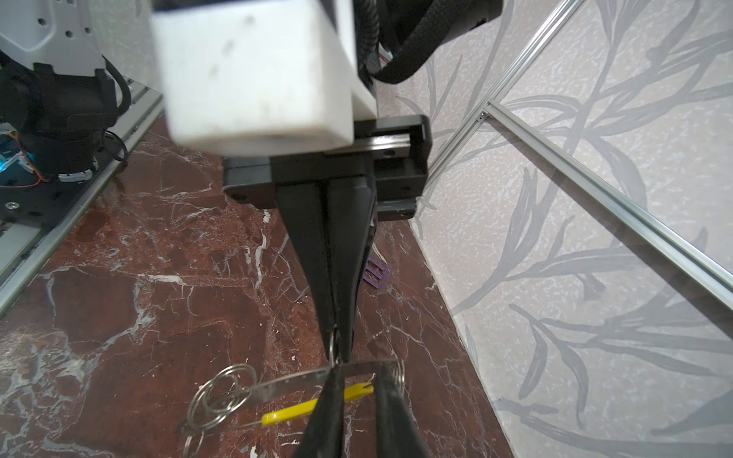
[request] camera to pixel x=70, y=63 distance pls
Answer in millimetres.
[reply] About 271 mm.
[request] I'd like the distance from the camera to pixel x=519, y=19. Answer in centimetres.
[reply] About 63.0 cm.
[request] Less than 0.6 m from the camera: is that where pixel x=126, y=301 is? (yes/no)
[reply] Yes.
